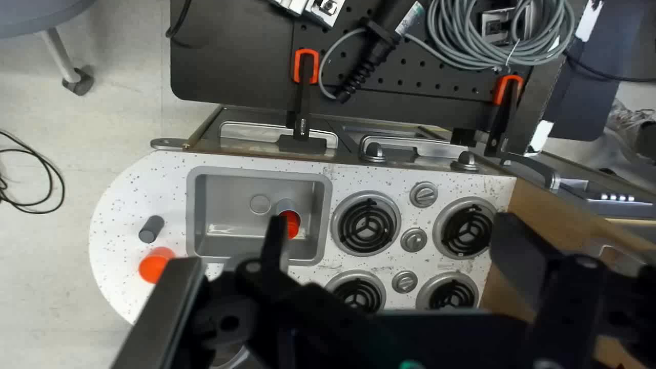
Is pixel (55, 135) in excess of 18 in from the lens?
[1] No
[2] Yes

2

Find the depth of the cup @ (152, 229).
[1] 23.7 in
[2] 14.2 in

1

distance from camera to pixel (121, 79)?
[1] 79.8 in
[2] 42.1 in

2

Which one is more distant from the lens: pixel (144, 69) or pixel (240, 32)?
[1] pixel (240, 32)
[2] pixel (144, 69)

2

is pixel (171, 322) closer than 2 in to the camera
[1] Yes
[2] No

2

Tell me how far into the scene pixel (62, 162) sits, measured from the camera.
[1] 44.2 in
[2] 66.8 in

1

